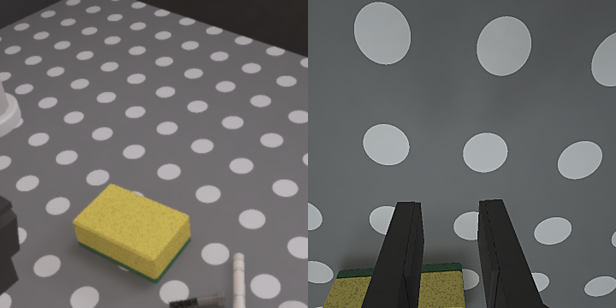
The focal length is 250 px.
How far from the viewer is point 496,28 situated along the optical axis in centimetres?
11.3

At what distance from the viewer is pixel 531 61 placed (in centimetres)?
12.0

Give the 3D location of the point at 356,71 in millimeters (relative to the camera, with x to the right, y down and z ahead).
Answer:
(-52, -40, 118)

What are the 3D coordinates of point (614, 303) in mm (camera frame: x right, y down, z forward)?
(131, 128, 217)

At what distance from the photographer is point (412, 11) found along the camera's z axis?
4.24 inches

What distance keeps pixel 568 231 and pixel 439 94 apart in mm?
130

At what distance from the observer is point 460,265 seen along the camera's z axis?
0.598ft

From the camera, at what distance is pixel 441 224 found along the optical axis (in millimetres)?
166

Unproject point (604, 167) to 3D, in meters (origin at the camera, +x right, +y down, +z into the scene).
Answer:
(0.085, 0.008, 0.151)

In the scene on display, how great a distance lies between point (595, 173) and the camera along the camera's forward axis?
0.152 meters

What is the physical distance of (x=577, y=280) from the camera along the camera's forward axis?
200 millimetres

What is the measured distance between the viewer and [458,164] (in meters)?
0.145

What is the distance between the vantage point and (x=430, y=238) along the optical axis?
172 millimetres
